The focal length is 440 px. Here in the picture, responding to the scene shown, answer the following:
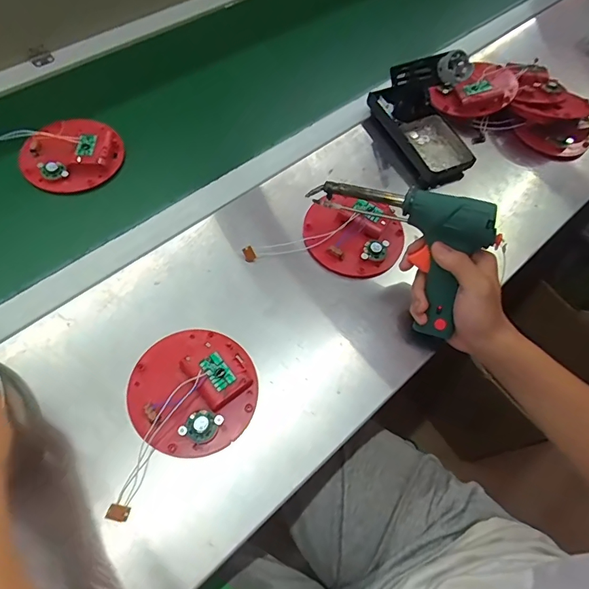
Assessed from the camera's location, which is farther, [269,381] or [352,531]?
[352,531]

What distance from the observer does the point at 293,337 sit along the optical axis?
46.4 cm

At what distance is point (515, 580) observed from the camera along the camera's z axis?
1.298 ft

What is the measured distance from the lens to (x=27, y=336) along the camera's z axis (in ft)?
1.45

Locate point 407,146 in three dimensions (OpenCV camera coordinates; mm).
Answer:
(155, -203, 596)

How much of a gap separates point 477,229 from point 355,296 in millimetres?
151

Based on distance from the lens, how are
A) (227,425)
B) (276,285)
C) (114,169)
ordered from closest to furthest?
(227,425) → (276,285) → (114,169)

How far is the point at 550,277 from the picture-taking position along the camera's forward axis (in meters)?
1.01

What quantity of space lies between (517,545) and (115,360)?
47.1cm

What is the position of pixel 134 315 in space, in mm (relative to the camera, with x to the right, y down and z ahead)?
(-169, 22, 460)

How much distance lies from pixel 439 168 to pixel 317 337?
309 mm

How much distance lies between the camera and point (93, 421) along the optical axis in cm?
41.1

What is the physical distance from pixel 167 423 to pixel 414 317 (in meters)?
0.27

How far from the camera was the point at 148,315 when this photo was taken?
46.2cm

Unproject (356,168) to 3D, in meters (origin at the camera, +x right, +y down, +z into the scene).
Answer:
(0.086, -0.175, 0.604)

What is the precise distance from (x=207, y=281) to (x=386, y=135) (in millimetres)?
346

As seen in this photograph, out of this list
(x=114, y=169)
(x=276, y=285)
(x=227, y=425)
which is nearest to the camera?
(x=227, y=425)

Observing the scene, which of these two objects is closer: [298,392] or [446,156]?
[298,392]

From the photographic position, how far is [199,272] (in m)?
0.49

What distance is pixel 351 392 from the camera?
1.461 ft

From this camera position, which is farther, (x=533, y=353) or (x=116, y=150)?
(x=116, y=150)

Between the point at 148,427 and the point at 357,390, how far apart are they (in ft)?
0.68

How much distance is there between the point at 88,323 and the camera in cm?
45.2
